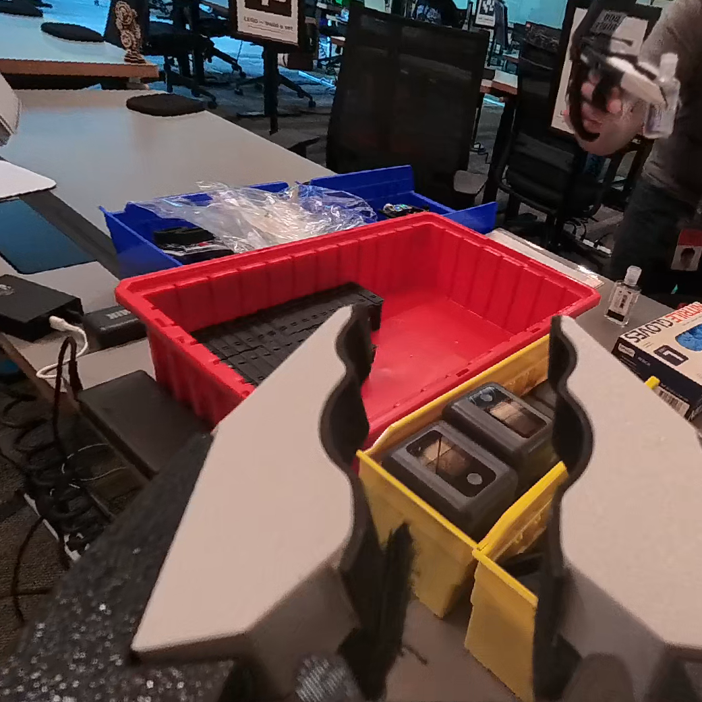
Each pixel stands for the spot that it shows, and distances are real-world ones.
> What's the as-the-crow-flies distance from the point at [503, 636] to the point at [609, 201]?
3290 mm
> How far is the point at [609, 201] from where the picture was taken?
3041 mm
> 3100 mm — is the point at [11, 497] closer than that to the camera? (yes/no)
yes
